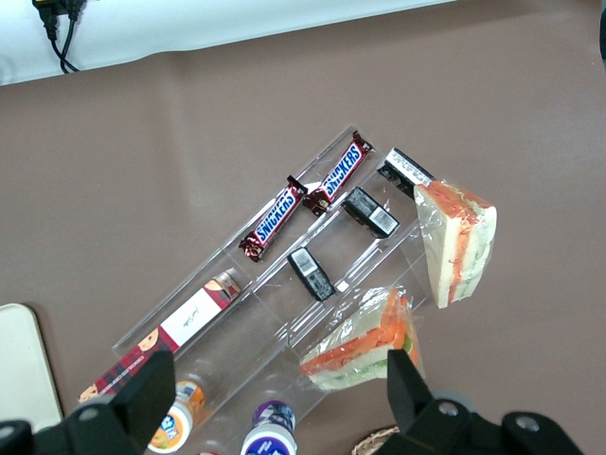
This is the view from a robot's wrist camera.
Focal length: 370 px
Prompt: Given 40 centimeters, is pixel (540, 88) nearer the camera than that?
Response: no

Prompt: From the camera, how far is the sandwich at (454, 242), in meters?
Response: About 0.362 meters.

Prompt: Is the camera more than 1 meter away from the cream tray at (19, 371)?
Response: no

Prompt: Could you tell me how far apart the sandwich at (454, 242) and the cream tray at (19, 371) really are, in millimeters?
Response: approx 682 millimeters

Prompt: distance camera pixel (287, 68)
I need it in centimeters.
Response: Somewhere near 61.2 centimeters.

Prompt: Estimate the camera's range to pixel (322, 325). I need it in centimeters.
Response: Looks like 58.3 centimeters.

